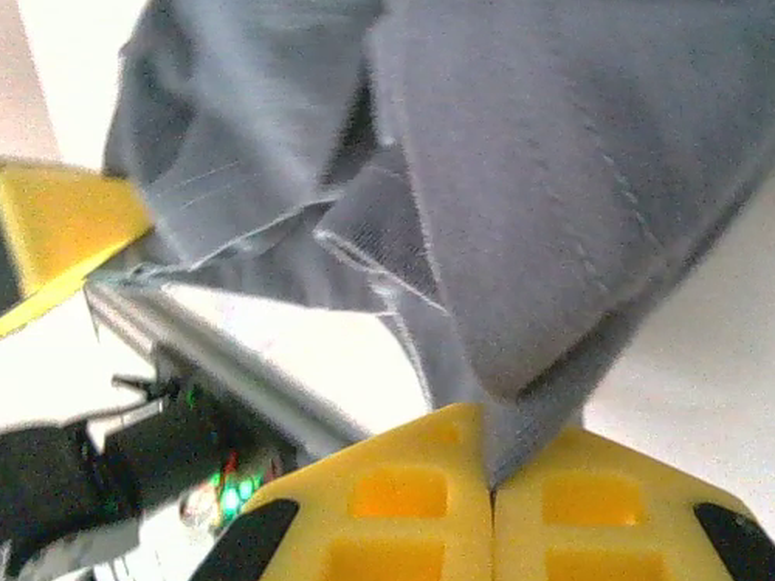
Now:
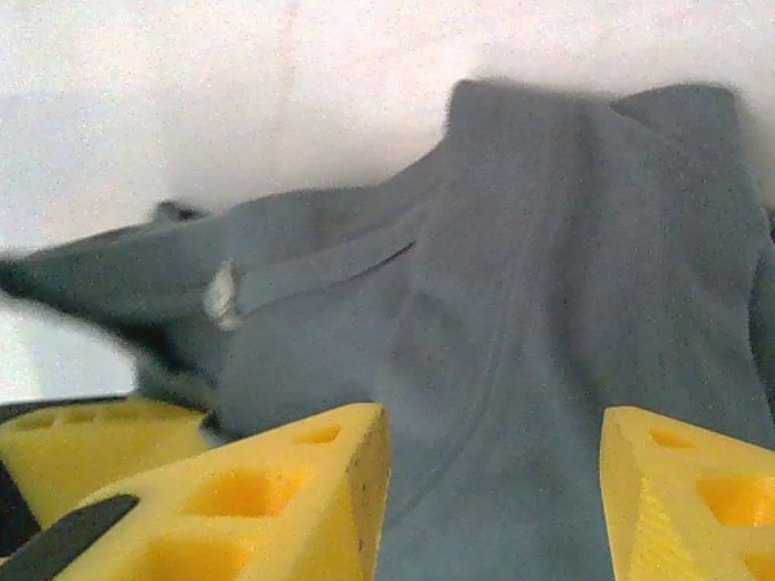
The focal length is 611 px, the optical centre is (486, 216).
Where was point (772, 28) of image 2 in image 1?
out of view
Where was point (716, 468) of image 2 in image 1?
on the gripper
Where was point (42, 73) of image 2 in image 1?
out of view
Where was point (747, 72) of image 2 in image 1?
out of view
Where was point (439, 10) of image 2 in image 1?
out of view
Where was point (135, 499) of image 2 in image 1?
on the gripper
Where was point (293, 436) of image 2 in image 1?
on the gripper
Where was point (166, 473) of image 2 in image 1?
on the gripper
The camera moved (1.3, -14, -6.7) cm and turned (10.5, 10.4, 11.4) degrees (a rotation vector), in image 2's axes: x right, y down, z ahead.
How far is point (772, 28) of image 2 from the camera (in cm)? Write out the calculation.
Same point in image 1: out of view, so can't triangulate
Depth ≈ 12.5 cm
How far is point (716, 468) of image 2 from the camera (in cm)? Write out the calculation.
Same point in image 1: it moves with the camera, so can't triangulate
Depth ≈ 7.1 cm
